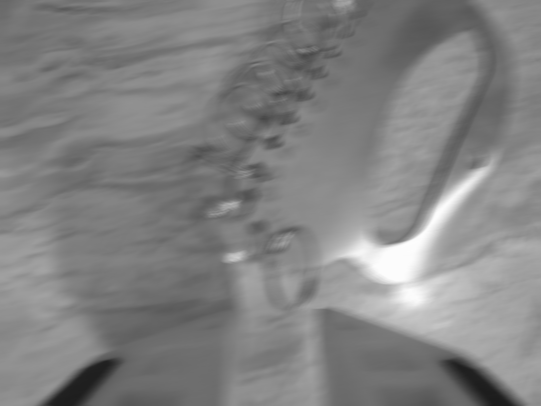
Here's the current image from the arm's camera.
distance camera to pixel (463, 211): 12.4 cm
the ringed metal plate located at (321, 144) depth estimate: 11.2 cm
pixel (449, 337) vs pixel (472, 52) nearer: pixel (449, 337)
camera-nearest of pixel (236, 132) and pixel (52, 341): pixel (52, 341)
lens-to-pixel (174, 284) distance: 9.3 cm
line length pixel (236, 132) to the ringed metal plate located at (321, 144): 2.9 cm
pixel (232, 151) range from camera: 10.3 cm
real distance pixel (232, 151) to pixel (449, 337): 9.7 cm
